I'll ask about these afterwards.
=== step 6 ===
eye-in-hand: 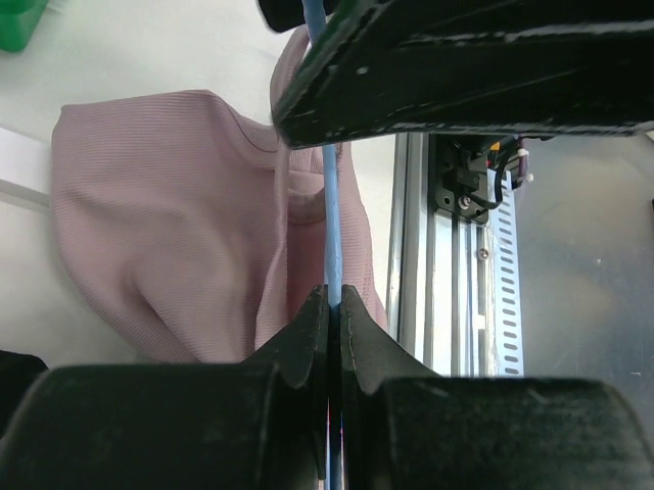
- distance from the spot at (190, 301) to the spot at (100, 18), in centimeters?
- 22 cm
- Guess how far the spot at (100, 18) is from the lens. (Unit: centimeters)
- 28 cm
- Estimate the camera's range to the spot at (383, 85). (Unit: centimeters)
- 8 cm
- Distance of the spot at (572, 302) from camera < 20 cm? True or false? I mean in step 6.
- false
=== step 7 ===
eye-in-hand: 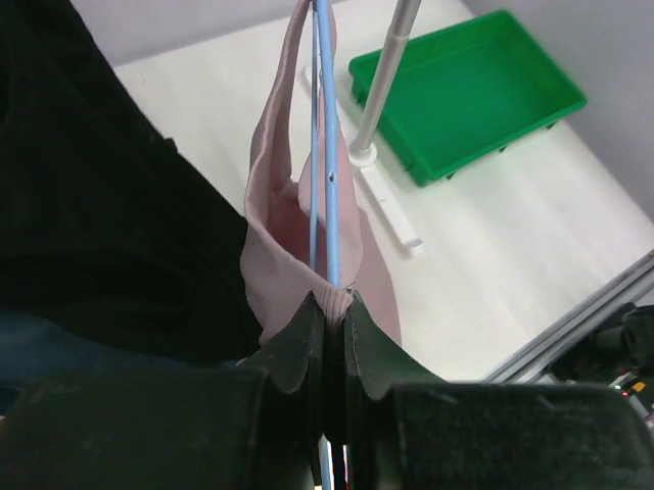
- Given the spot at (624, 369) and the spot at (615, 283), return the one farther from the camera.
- the spot at (615, 283)
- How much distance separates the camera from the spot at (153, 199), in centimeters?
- 38 cm
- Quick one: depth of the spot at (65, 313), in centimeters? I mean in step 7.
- 28 cm
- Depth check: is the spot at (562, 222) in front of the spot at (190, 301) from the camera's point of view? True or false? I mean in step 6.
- false
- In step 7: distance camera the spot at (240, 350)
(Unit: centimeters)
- 47 cm
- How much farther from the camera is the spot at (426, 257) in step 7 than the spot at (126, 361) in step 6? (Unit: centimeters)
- 38 cm
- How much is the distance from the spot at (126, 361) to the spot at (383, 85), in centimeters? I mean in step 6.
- 22 cm
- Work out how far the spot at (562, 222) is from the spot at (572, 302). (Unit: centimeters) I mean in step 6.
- 10 cm
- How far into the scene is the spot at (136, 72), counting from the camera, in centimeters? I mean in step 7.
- 65 cm
